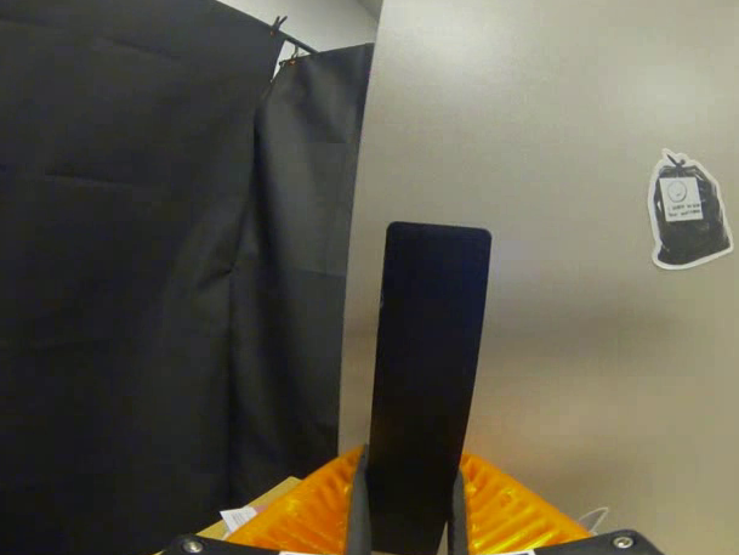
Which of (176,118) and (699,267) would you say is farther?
(176,118)

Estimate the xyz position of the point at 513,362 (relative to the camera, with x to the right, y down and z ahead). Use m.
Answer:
(0.056, 0.038, 0.140)

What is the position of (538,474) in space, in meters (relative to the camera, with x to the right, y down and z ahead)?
(0.070, 0.096, 0.135)

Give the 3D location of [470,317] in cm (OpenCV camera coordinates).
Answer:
(3.0, 1.3, 11.1)

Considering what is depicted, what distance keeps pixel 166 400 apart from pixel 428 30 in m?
0.73

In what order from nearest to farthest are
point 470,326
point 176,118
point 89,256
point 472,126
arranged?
point 470,326 < point 472,126 < point 89,256 < point 176,118

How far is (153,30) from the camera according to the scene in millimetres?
605

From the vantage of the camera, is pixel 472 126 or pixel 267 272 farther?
pixel 267 272

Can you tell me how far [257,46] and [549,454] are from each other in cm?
118.0

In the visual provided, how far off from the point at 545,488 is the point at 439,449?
0.230 feet

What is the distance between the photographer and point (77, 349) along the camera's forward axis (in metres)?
0.50

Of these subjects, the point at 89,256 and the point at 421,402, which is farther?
the point at 89,256

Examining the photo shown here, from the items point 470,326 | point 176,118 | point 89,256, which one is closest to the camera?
point 470,326

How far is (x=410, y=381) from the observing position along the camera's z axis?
0.12 metres

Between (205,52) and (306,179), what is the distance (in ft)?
1.55

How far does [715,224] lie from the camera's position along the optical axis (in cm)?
11.2

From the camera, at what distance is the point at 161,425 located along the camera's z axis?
0.60 m

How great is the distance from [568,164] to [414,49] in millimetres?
97

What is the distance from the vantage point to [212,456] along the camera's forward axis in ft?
2.17

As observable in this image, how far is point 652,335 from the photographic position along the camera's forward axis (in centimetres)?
12.2

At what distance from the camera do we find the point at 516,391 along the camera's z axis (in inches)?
5.50

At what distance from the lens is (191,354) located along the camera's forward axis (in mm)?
680

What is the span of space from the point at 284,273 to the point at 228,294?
13.4 cm
